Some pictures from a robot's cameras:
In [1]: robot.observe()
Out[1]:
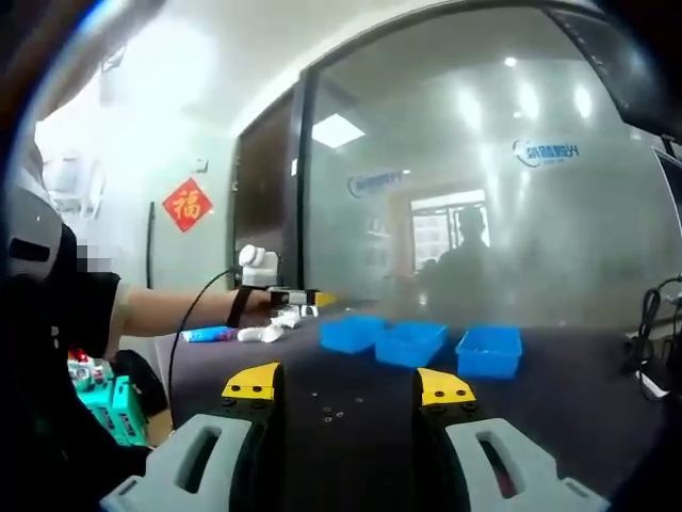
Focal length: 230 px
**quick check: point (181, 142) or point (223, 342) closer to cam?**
point (223, 342)

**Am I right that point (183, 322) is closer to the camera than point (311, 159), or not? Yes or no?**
yes

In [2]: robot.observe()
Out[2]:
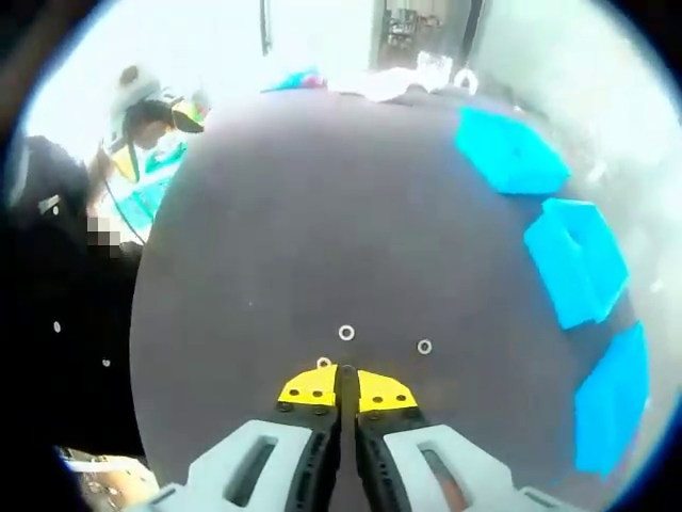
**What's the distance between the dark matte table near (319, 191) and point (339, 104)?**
21.3 cm

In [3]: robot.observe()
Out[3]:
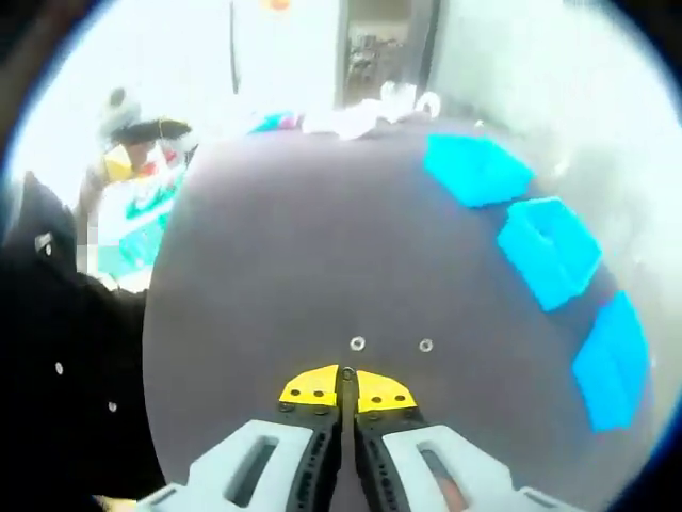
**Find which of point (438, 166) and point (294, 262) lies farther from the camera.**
point (438, 166)

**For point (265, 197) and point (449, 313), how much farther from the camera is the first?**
7.8 cm

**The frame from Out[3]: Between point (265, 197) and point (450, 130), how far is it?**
49.7 cm

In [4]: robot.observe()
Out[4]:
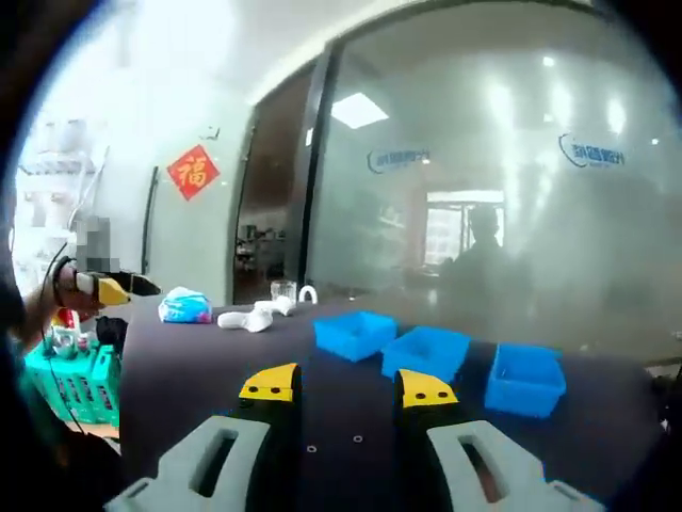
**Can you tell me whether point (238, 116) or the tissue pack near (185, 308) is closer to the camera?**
the tissue pack near (185, 308)

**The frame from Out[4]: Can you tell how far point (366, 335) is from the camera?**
40.2 cm

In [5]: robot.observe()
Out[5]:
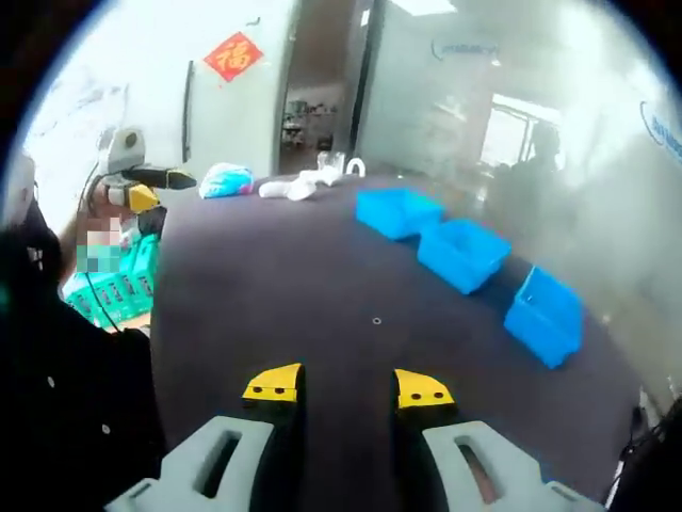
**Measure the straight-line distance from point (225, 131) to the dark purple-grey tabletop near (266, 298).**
161.3 cm

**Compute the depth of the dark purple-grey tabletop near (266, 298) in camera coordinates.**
24.3 cm

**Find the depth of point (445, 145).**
56.4 cm

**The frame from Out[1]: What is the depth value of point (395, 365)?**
41.6 cm

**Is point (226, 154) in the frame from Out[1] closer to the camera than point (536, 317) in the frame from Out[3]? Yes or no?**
no

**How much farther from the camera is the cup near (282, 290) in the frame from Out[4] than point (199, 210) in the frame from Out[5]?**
31.4 cm

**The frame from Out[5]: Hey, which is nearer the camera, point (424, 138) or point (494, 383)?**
point (494, 383)

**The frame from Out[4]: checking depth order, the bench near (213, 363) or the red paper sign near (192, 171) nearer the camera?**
the bench

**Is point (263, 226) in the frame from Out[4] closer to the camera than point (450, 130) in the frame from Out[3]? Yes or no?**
no

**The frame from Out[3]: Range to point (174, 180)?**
102.1 cm

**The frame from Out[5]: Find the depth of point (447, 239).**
39.1 cm

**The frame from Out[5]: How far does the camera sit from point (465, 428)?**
5.1 cm

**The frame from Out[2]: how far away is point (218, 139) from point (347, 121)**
18.6 cm

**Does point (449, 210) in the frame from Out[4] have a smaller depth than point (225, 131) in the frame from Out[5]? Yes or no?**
yes

